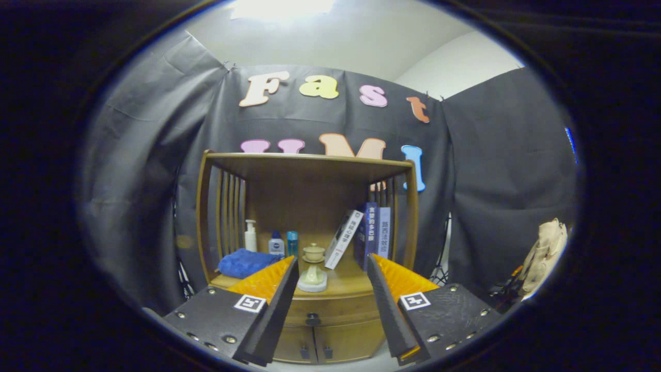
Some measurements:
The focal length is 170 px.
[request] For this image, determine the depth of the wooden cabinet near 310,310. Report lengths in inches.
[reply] Roughly 13.0 in from the viewpoint.
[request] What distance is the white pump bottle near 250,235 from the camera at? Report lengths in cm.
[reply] Roughly 54.8 cm from the viewpoint.
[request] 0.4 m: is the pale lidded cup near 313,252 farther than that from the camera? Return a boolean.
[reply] True
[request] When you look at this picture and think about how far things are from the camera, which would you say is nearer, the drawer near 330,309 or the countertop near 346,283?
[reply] The drawer is closer to the camera.
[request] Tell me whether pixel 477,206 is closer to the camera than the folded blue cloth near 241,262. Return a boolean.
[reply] False
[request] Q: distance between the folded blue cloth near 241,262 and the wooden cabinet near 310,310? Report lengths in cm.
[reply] Approximately 23.8 cm.
